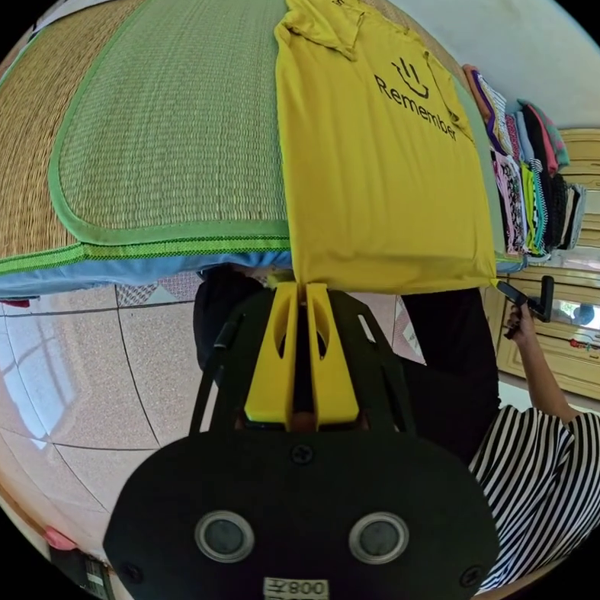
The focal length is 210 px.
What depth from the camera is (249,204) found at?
26.3 centimetres

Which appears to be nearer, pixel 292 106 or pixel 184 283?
pixel 292 106

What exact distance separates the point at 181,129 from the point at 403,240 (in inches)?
17.05

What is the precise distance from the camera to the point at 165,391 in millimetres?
979

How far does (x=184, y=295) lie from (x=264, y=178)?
2.821 ft

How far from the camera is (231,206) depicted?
9.95 inches

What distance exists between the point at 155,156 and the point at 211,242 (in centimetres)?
14.4

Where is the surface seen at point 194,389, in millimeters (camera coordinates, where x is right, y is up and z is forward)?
(-585, -500, 1040)

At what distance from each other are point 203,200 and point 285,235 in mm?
120

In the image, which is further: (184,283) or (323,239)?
(184,283)

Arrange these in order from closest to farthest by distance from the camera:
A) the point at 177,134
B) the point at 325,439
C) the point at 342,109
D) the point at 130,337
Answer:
the point at 325,439 < the point at 177,134 < the point at 342,109 < the point at 130,337

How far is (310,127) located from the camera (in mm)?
279

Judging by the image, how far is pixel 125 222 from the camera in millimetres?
198

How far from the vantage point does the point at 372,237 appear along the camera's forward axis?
13.96 inches

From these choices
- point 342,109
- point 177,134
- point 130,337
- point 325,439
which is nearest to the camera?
point 325,439

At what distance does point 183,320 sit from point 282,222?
90.2cm

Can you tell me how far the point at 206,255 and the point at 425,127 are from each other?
64.3 cm

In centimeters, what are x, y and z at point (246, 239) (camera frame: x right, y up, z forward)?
(-7.0, 7.9, 26.8)

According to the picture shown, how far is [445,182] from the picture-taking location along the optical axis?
1.517 feet

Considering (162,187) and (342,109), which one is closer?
(162,187)

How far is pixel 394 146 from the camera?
1.188 feet

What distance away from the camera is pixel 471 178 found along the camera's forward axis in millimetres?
550

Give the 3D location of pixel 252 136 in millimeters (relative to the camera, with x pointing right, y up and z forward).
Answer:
(-70, 239, 253)
